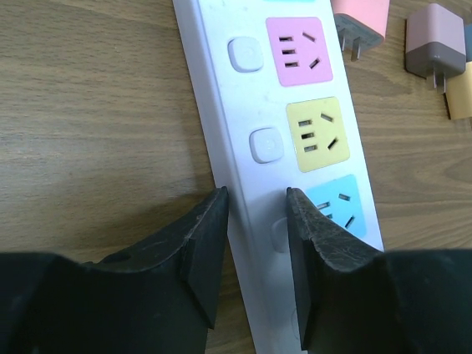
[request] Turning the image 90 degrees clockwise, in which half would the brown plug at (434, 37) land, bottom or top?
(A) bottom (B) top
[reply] (A) bottom
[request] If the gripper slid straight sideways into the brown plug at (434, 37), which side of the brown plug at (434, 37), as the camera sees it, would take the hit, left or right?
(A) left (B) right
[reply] (A) left
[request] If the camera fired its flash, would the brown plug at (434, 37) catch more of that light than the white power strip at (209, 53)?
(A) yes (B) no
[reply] (B) no
